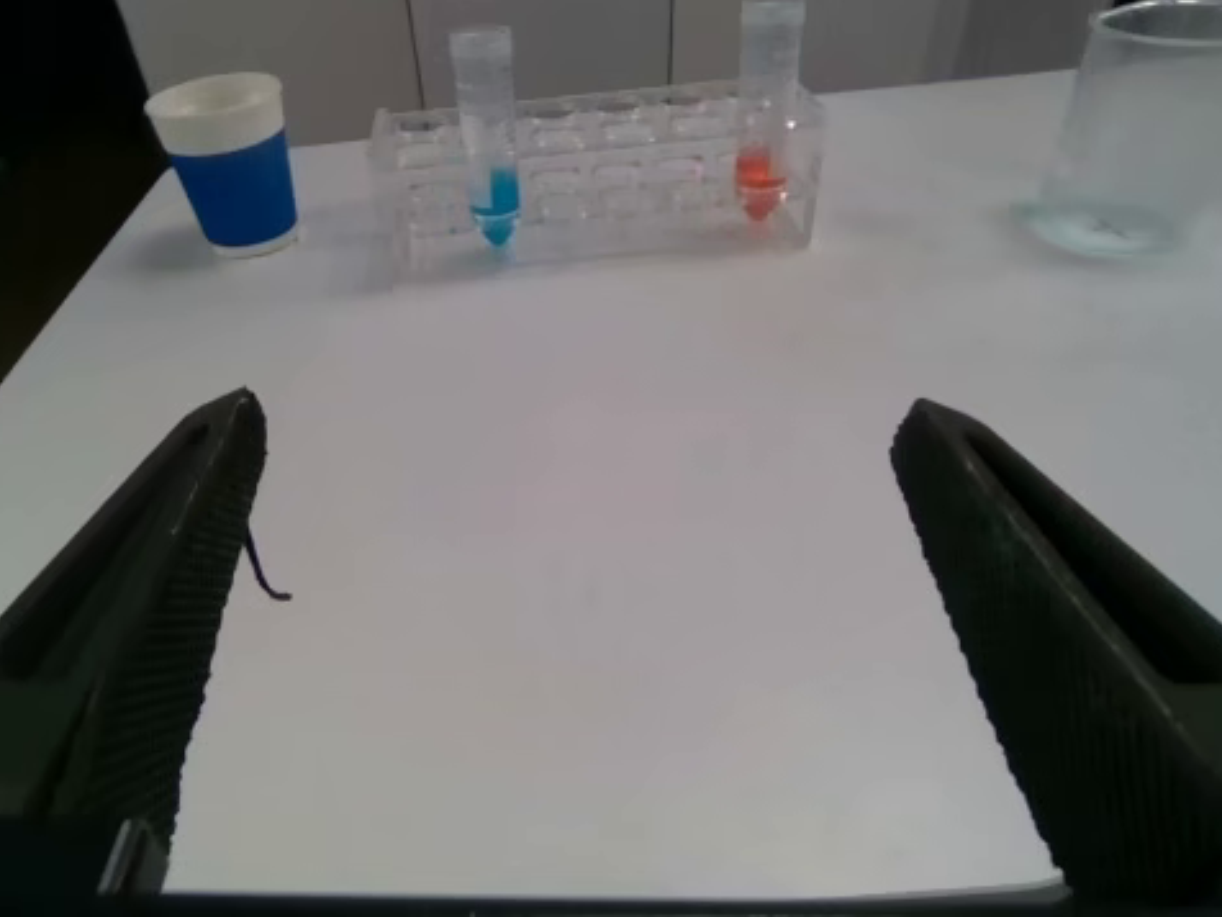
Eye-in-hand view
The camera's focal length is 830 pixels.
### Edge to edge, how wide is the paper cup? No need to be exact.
6 cm.

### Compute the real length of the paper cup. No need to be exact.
10 cm.

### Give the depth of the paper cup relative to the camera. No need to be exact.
45 cm.

